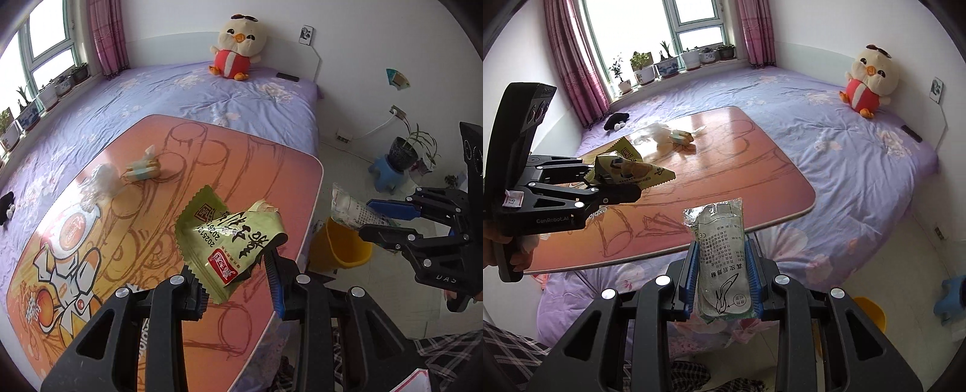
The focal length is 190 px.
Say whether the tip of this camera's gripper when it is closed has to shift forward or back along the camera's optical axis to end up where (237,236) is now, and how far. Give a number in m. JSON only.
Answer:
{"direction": "back", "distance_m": 0.051}

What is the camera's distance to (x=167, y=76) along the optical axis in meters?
1.138

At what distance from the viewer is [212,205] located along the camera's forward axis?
10.4 centimetres

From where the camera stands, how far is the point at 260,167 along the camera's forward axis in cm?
25.2

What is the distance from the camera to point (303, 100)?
0.874 meters

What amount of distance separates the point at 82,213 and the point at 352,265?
0.737 meters

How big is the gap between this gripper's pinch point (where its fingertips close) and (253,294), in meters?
0.061

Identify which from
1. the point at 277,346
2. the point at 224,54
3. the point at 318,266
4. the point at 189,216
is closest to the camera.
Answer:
the point at 189,216

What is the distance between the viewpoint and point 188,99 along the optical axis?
0.890 metres

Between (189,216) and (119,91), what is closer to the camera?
(189,216)

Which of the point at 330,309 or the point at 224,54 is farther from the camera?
the point at 224,54

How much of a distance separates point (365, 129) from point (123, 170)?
1.664m

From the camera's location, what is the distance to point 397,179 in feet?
3.559

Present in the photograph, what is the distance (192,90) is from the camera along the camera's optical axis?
3.150ft

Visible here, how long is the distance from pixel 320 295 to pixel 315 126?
0.857 m

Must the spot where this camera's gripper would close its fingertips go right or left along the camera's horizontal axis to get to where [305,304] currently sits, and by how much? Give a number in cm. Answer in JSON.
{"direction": "right", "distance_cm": 2.7}

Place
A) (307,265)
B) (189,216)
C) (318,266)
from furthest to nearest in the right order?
(307,265), (318,266), (189,216)

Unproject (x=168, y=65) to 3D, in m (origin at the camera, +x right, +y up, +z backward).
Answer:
(-0.650, 1.197, -1.258)

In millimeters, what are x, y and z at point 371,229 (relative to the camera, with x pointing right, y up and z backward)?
(110, -26, -126)

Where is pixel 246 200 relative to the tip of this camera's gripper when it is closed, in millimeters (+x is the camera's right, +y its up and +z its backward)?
(7, 32, -88)

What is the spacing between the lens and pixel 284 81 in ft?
3.398

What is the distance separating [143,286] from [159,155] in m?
0.198

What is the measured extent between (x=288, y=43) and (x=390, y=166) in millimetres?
1183

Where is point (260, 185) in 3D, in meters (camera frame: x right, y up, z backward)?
(0.025, 0.016, -0.234)

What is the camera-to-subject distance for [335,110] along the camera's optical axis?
1.218 meters

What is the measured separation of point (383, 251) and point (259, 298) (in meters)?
1.268

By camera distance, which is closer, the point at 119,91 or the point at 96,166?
the point at 96,166
